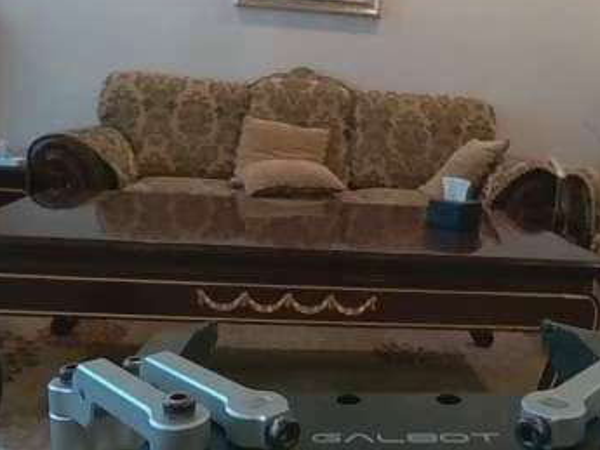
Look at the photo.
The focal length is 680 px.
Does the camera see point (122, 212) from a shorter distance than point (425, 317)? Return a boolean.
false
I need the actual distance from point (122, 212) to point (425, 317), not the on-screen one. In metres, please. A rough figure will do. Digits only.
0.9
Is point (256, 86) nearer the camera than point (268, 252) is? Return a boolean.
false
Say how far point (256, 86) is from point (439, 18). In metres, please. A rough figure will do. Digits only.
1.1
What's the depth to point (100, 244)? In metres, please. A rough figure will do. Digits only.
1.7
